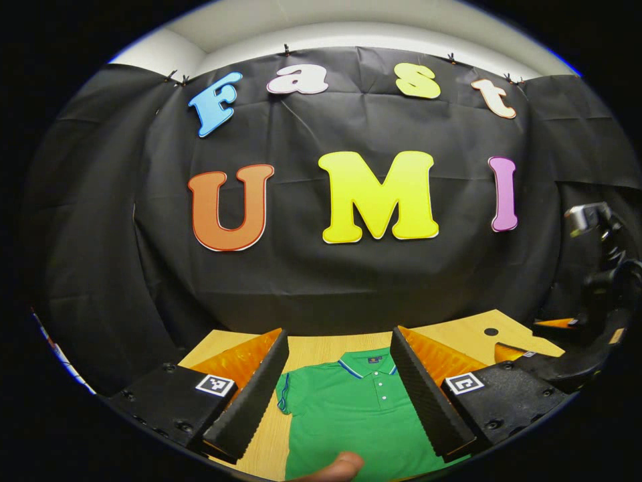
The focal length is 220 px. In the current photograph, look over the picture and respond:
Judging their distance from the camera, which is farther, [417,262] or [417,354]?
[417,262]

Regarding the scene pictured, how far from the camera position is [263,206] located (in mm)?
599

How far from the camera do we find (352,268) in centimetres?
58.8

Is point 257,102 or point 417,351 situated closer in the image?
point 417,351

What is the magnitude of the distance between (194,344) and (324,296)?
0.580m

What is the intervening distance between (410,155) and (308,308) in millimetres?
611

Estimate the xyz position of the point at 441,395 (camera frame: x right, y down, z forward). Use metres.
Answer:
(0.046, 0.071, 0.054)

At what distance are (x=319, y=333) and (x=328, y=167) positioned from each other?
1.899ft

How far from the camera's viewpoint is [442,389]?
0.059m

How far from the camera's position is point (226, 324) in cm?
64.2

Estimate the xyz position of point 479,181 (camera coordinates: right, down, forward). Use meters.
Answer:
(0.513, -0.231, 0.535)

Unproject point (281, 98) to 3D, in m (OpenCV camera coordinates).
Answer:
(-0.150, -0.545, 0.563)

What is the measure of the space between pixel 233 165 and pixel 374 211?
47.1 cm

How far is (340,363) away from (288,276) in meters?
0.311

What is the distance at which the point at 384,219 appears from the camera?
22.51 inches

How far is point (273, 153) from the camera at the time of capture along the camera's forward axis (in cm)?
59.8

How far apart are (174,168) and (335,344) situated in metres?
0.862

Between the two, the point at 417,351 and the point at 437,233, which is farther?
the point at 437,233

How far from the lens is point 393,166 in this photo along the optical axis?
1.860 ft

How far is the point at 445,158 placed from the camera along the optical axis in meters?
0.552

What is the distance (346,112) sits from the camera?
561mm
